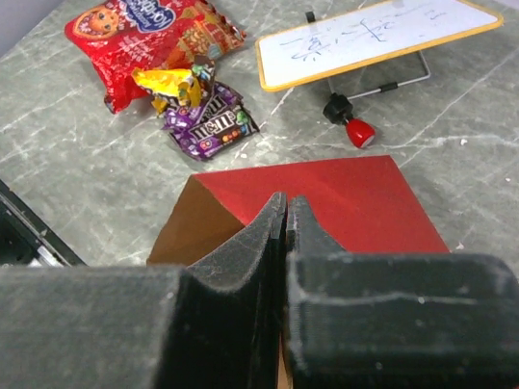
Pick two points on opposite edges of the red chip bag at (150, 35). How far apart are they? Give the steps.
Real size ≈ 20.4 cm
Endpoints: (94, 67), (208, 3)
Size in the image = √((208 - 94)² + (67 - 3)²) = 131 px
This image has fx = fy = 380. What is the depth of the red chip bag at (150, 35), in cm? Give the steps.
Distance = focal length · real size / size in the image = 380 · 20.4 / 131 = 59.2 cm
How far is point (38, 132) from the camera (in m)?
0.62
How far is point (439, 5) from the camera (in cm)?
53.2
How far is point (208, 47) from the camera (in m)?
0.60
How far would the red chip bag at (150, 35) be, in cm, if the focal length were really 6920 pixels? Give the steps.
Distance = focal length · real size / size in the image = 6920 · 20.4 / 131 = 1077.6 cm
